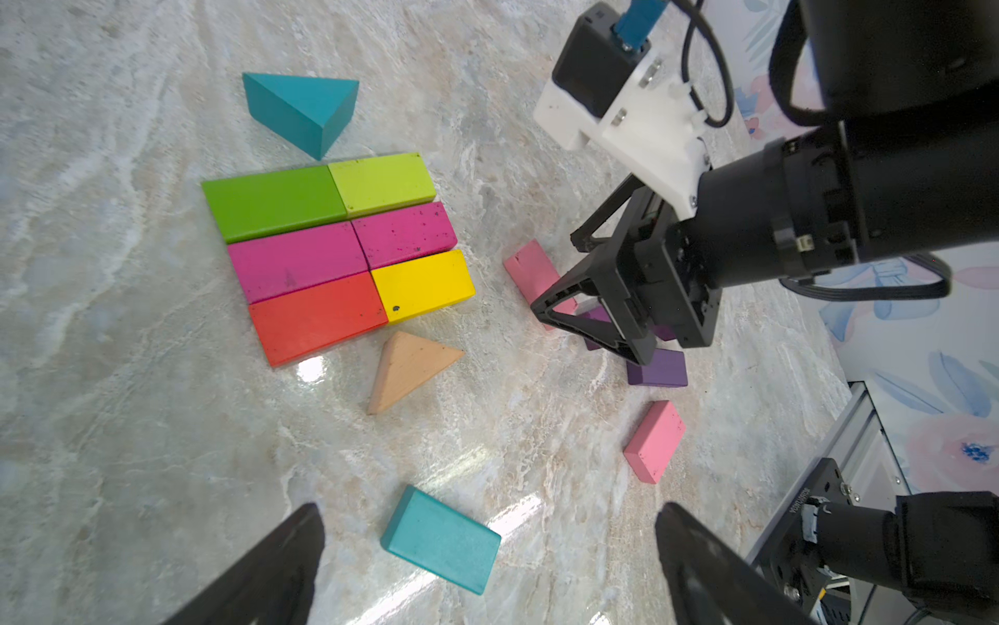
### how long the teal block in real life
1. 2.5 inches 2. 1.4 inches 3. 0.8 inches
1.

### Depth reading at the teal block?
1. 3.5 inches 2. 7.3 inches 3. 15.2 inches
2.

